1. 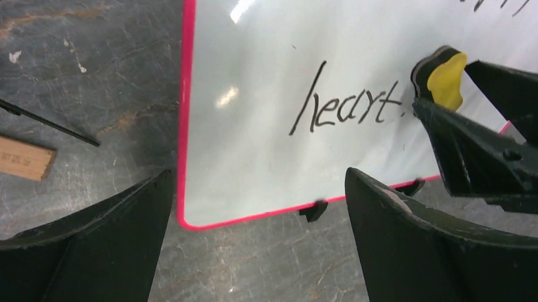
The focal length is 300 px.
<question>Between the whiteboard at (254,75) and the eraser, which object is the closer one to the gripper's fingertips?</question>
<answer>The whiteboard</answer>
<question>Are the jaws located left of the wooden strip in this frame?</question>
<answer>Nope</answer>
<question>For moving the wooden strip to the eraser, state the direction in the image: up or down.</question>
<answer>Up</answer>
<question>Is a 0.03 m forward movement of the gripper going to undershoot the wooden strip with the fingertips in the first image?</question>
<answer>Yep</answer>
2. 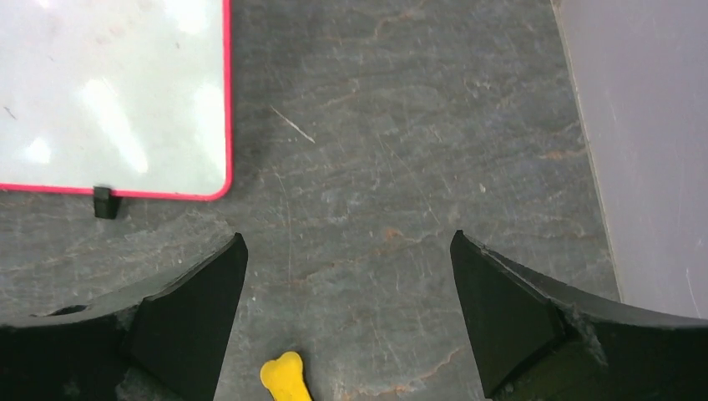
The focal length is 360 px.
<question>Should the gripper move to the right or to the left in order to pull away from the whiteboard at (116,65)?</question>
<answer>Right</answer>
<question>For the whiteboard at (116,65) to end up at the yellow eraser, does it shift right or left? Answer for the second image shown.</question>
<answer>Right</answer>
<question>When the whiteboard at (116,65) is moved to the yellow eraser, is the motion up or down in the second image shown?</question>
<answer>Down</answer>
